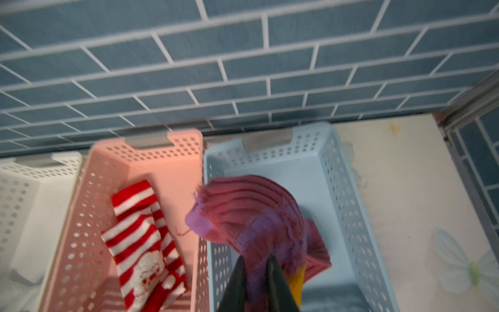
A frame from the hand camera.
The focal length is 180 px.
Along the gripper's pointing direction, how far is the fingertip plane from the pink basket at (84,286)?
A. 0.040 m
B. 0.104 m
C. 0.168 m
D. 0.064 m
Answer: B.
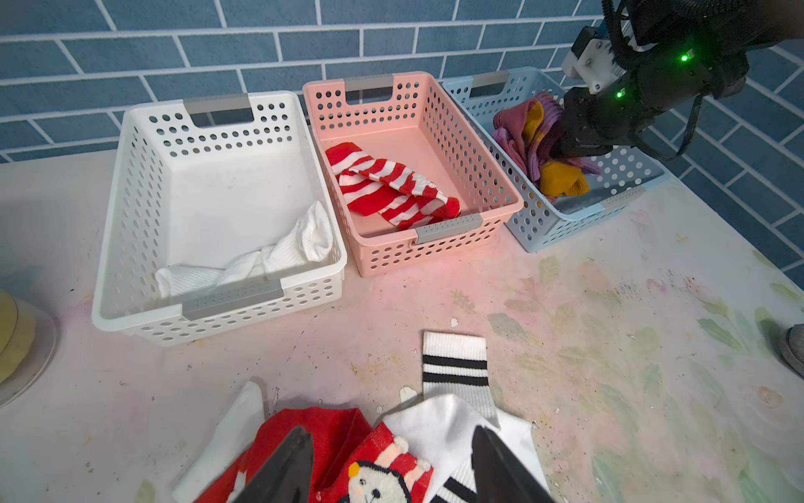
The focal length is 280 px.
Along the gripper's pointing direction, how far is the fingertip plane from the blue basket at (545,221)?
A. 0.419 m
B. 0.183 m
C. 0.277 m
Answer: C.
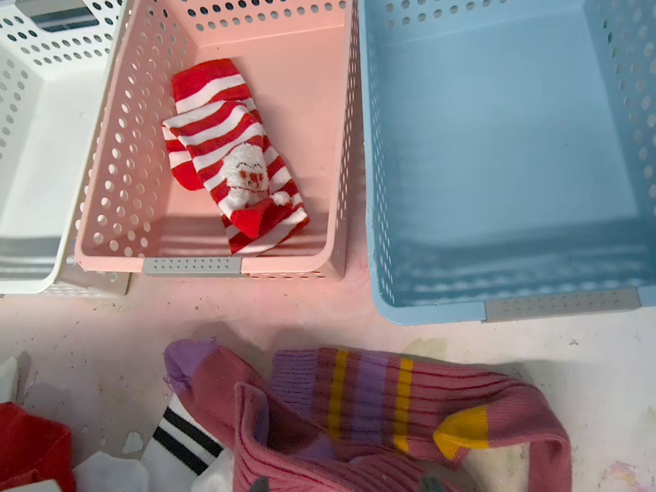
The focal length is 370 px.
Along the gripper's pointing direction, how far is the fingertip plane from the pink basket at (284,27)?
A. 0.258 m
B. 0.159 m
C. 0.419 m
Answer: C.
